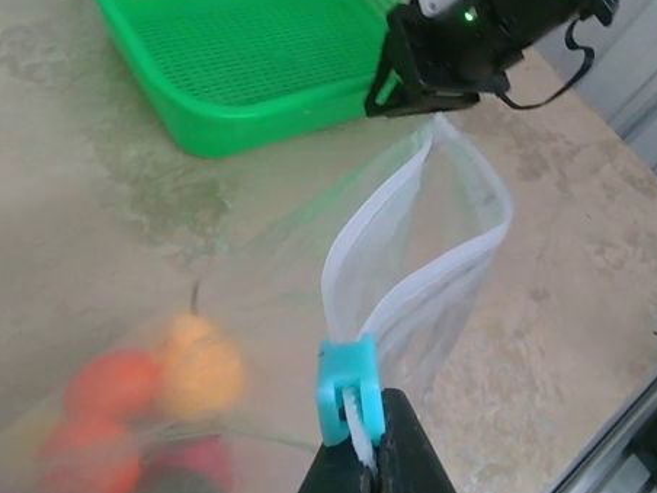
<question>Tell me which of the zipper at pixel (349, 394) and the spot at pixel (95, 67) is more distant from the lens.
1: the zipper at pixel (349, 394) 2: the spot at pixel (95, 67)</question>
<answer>2</answer>
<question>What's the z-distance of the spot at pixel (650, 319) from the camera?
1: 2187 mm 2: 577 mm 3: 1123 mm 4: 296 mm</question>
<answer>2</answer>
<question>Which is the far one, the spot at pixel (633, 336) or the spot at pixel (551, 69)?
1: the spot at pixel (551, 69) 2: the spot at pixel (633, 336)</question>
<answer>1</answer>
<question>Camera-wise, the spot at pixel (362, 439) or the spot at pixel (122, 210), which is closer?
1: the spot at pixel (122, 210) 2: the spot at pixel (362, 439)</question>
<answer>2</answer>
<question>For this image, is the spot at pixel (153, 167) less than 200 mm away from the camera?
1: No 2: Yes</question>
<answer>1</answer>
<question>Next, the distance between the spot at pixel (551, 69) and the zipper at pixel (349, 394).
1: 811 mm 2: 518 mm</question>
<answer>1</answer>
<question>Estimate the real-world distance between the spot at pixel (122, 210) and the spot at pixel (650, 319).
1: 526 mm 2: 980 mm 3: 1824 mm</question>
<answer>1</answer>
